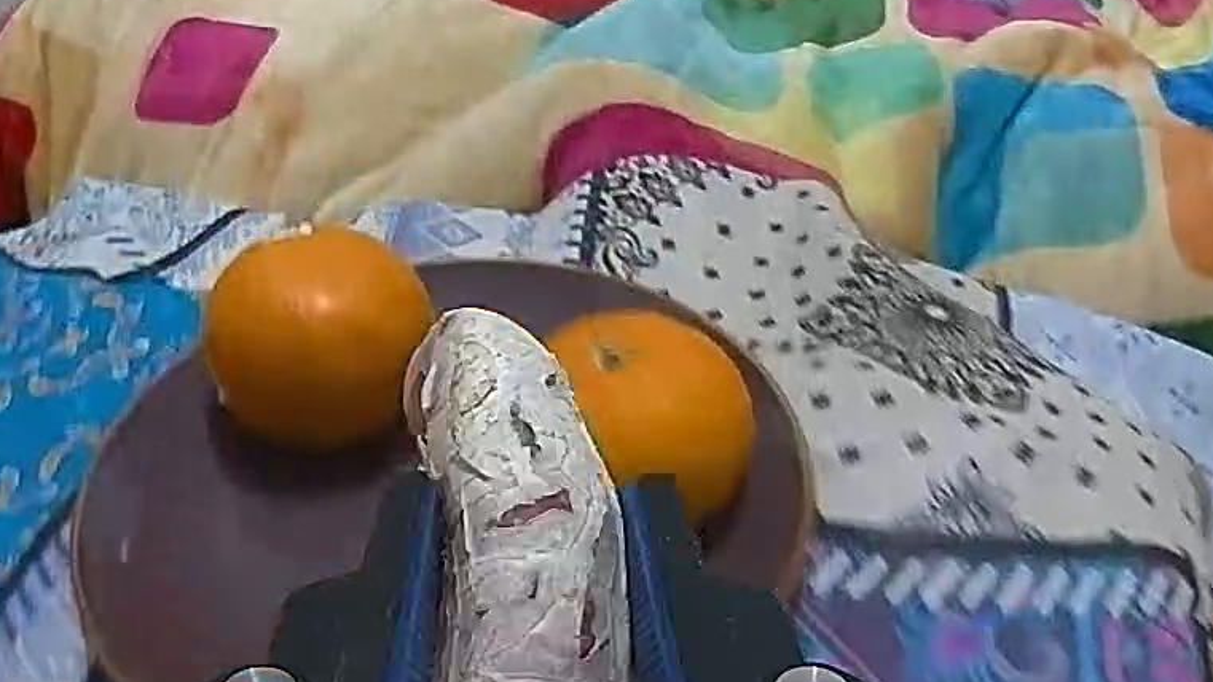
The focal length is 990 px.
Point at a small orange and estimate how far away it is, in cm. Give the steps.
Location: (659, 388)
Edges: (620, 311), (716, 508)
Span in the image = sqrt((716 - 620)^2 + (508 - 311)^2) = 219 px
True span: about 5.5 cm
Distance = focal length * true span / span in the image = 990 * 5.5 / 219 = 24.9 cm
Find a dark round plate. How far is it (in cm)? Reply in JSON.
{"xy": [198, 523], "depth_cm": 25.9}
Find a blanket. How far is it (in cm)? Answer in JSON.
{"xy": [1189, 91], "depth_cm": 50.5}
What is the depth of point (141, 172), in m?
0.583
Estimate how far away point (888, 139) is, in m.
0.483
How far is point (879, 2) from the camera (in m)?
0.616
